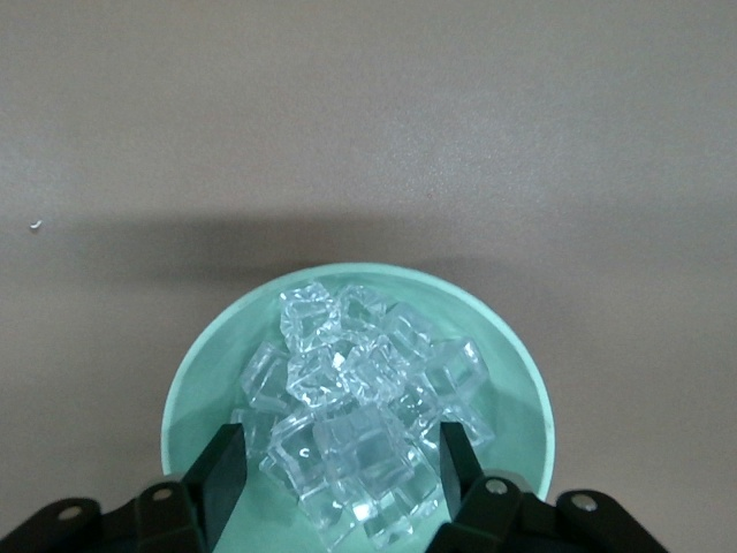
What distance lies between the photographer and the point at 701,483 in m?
0.211

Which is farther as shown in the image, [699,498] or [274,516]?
[699,498]

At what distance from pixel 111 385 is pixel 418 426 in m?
0.139

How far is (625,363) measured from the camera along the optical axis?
0.201m

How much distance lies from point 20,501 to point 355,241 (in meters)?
0.201

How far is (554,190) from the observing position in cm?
18.9

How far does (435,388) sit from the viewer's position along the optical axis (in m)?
0.177

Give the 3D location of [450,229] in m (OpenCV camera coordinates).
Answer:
(0.034, -0.021, 0.191)

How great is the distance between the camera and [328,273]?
0.140 meters

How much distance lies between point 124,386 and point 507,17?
228 millimetres

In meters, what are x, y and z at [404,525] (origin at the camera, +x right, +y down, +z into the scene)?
(0.014, 0.102, 0.183)

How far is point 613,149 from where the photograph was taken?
0.611 feet

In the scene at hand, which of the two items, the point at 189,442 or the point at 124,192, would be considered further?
the point at 124,192

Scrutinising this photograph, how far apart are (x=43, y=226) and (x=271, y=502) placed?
15.2cm

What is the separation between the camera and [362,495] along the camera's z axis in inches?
7.11

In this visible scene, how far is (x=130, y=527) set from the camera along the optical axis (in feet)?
0.341

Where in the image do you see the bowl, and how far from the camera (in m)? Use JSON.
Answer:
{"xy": [185, 386], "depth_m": 0.148}

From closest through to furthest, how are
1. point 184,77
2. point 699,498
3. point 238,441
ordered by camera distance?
point 238,441
point 184,77
point 699,498
